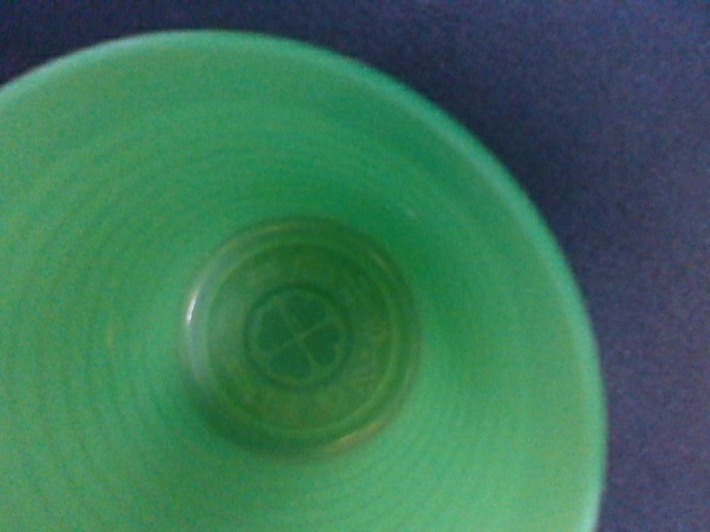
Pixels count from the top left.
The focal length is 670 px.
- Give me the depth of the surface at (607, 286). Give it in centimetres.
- The surface at (607, 286) sits about 14.6 centimetres away.
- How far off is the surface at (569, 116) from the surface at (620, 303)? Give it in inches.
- My estimate is 1.6 inches.
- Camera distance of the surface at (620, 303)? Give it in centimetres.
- Around 14.6 centimetres.
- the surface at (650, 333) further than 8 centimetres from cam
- Yes
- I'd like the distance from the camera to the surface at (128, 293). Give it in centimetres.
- It's roughly 11.8 centimetres from the lens.
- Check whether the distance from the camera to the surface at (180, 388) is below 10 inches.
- Yes
